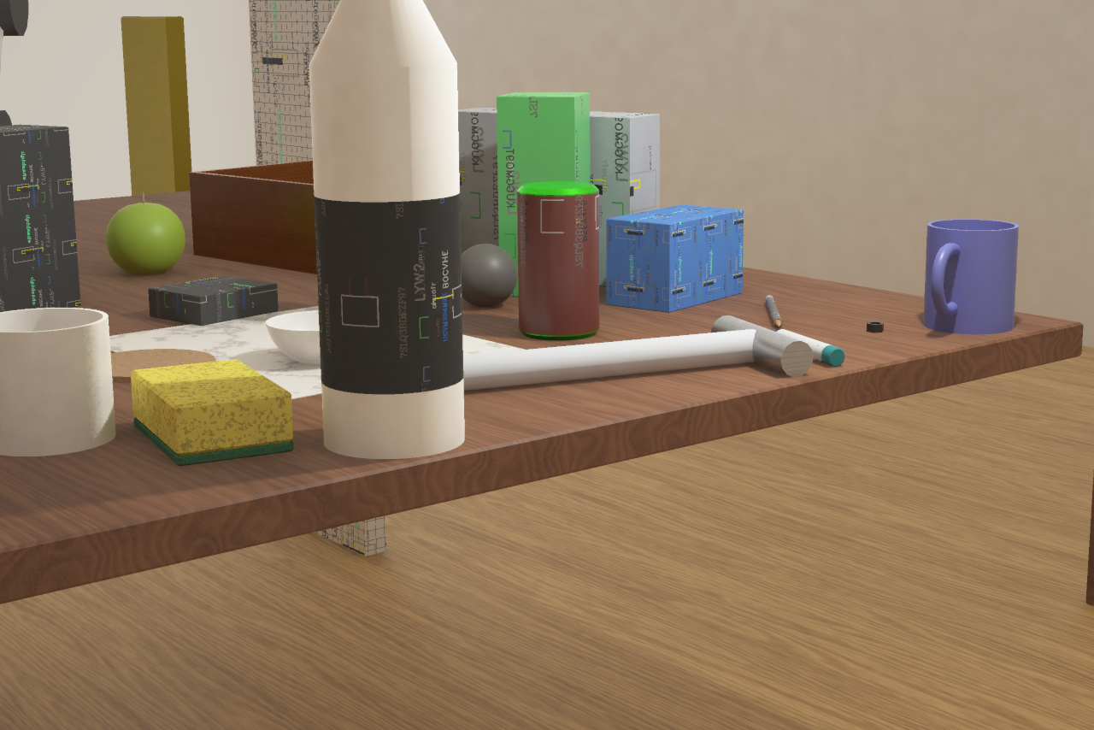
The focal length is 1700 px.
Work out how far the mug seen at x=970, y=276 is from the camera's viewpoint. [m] 1.37 m
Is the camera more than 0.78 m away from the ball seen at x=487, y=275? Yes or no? yes
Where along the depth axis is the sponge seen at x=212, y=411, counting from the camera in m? 1.01 m
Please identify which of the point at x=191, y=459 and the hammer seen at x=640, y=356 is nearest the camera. the point at x=191, y=459
